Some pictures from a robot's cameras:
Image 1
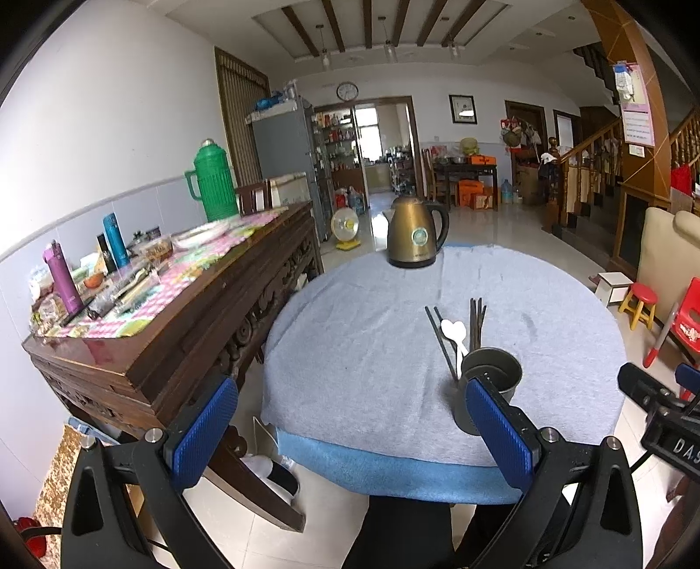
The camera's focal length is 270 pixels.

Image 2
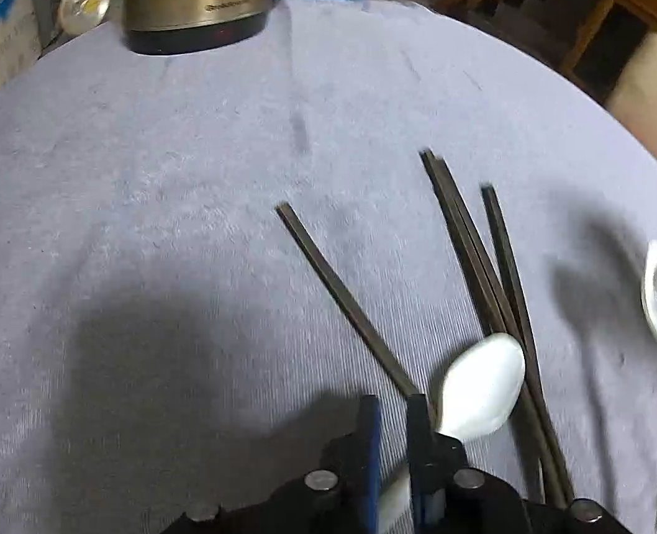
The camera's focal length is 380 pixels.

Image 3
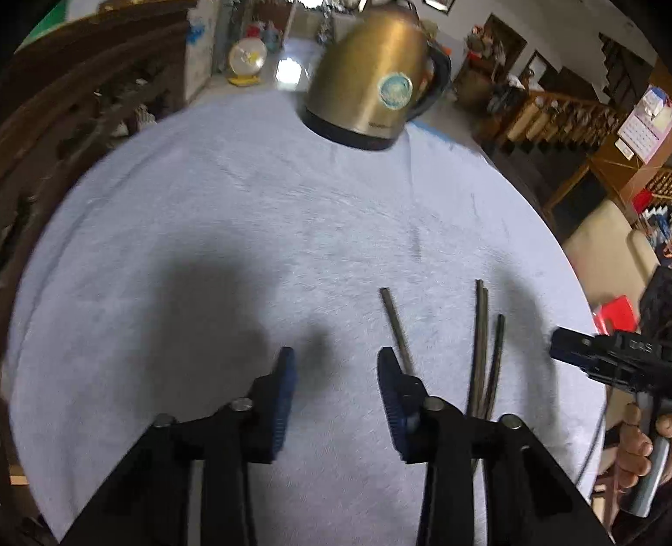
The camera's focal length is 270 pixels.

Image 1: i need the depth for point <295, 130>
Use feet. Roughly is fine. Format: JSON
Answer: {"result_ft": 8}
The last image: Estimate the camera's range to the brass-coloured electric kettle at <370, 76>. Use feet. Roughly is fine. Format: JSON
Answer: {"result_ft": 1}
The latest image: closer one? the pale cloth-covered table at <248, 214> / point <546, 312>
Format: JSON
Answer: {"result": "pale cloth-covered table at <248, 214>"}
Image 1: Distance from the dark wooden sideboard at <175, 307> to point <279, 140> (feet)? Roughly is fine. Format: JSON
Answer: {"result_ft": 10}
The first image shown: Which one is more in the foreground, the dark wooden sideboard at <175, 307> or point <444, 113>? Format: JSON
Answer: {"result": "dark wooden sideboard at <175, 307>"}
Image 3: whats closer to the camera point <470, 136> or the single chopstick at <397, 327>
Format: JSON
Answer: {"result": "single chopstick at <397, 327>"}
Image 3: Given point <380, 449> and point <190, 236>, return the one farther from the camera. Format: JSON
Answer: {"result": "point <190, 236>"}
